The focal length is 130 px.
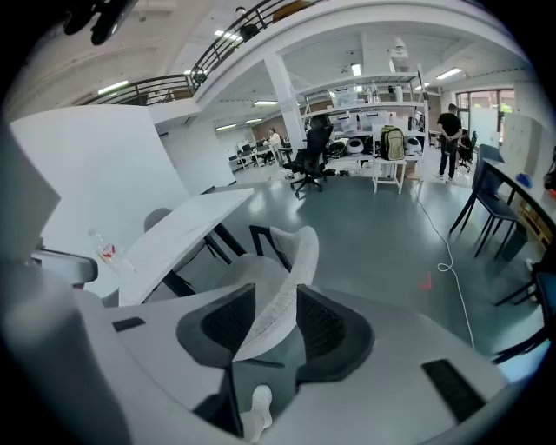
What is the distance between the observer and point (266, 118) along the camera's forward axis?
5.493 m

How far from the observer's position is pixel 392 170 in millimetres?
1805

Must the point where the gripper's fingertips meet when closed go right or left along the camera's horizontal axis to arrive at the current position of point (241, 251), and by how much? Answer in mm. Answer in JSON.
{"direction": "left", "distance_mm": 210}

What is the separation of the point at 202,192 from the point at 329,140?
4.453 meters

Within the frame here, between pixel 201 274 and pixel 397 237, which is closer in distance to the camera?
pixel 397 237

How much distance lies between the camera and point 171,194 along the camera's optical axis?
1452 mm

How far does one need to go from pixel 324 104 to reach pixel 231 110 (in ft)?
13.806

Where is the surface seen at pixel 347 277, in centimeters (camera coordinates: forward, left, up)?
(85.7, -51.8, -41.8)

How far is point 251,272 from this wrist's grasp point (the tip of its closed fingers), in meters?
0.574

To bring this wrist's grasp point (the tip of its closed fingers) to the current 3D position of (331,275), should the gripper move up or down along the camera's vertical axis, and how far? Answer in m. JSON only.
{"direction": "down", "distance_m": 0.365}

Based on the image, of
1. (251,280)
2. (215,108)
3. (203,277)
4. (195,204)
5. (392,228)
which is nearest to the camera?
(251,280)

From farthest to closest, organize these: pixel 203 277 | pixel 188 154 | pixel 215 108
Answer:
pixel 188 154, pixel 215 108, pixel 203 277

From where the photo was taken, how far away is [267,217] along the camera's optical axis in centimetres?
185.9

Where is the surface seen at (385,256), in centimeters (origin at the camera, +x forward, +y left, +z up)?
(85.8, -86.0, -28.6)

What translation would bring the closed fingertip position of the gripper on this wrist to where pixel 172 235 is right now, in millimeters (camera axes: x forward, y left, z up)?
(381, 456, -9)

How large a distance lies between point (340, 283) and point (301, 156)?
5.332 feet

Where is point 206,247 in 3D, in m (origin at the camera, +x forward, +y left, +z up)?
(1.698, 1.000, -0.369)

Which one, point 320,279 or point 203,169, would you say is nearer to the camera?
point 320,279

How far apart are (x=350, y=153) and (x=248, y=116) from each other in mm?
5817

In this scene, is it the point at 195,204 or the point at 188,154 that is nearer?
the point at 195,204

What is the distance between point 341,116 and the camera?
1.520 m

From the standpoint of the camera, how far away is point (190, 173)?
13.149 ft

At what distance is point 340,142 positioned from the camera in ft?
6.840

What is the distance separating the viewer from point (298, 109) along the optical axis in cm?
185.4

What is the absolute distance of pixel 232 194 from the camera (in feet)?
2.108

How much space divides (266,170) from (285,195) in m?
3.316

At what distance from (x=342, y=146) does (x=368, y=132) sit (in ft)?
1.907
